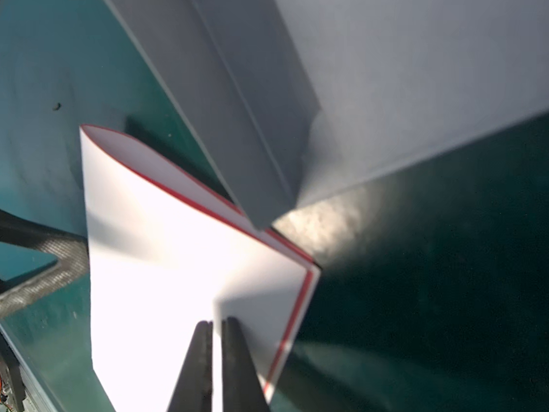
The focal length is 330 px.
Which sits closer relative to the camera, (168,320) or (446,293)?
(446,293)

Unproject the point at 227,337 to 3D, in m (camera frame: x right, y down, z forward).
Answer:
(-0.013, 0.030, 0.087)

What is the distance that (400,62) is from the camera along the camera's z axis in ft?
0.18

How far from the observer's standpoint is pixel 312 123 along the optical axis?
6.6 cm

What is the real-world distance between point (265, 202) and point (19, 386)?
0.42 m

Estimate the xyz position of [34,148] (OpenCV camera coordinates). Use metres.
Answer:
(-0.126, -0.027, 0.149)

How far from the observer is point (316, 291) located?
0.265 ft

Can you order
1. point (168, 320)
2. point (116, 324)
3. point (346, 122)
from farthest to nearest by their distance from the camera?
1. point (116, 324)
2. point (168, 320)
3. point (346, 122)

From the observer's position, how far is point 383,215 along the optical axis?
6.7 cm

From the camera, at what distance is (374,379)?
0.266 feet

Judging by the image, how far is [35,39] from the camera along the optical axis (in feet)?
0.38

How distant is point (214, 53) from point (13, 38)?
0.13m

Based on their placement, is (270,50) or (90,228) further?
(90,228)

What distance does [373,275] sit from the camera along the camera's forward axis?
0.07 m

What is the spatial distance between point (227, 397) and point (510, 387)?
4.8 cm

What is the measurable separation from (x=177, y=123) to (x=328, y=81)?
4.5 cm

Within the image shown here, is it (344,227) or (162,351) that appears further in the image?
(162,351)

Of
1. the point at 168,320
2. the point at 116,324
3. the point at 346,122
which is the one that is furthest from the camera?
the point at 116,324

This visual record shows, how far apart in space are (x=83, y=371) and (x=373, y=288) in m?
0.20

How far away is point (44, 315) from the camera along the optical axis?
0.21m

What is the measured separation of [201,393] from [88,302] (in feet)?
0.41

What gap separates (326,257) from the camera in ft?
0.25

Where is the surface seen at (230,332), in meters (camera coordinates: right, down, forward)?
(-0.012, 0.030, 0.088)
